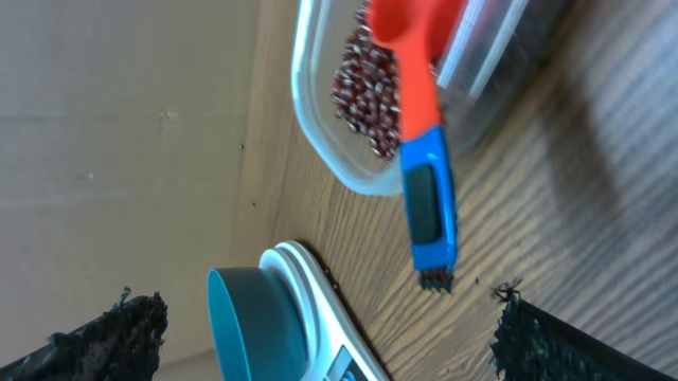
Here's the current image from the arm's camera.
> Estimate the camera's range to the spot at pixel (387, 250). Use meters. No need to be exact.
0.27 m.
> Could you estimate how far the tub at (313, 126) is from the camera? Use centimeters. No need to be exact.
20 cm.
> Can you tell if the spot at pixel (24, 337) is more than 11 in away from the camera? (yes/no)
Yes.
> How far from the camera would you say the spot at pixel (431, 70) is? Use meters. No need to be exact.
0.12 m.
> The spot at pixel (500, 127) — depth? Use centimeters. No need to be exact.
18 cm.
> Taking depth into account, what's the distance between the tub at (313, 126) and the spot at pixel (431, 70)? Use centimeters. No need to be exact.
10 cm.
